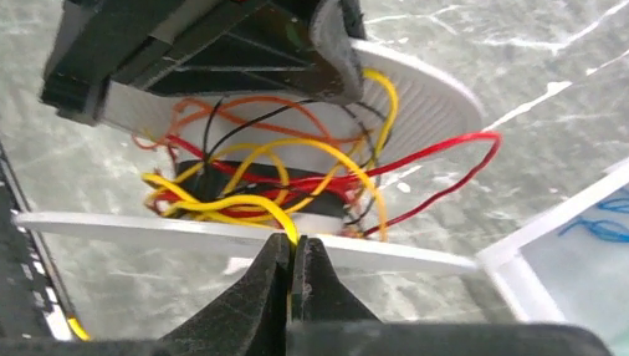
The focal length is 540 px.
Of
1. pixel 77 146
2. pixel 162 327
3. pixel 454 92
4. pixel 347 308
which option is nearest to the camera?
pixel 347 308

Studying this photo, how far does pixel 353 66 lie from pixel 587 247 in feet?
1.089

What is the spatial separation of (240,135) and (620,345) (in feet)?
1.093

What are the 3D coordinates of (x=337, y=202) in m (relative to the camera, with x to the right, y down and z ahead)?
(0.010, 0.010, 0.231)

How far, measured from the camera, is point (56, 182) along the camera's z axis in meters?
0.404

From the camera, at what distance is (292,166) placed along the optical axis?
0.726 feet

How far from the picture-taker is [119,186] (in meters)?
0.407

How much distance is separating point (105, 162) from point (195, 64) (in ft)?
0.953

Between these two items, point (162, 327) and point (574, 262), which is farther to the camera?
point (574, 262)

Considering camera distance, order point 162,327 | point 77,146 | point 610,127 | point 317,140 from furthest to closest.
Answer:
point 610,127 → point 77,146 → point 162,327 → point 317,140

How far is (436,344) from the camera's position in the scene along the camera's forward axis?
0.034 metres

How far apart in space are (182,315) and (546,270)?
274mm

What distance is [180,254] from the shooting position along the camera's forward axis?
0.395 meters

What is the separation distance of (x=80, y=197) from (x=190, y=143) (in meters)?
0.221

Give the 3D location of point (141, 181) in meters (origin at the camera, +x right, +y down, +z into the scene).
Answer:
(-0.131, 0.002, 0.409)

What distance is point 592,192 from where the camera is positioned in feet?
1.142

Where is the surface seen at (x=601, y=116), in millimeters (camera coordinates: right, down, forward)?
(242, -52, 452)

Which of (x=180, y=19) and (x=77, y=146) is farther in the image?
(x=77, y=146)

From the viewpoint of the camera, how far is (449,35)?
0.463m

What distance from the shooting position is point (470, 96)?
0.657ft

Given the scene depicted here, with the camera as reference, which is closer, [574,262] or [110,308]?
[110,308]

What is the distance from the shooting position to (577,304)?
1.326 feet

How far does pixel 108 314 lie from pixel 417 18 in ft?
1.120
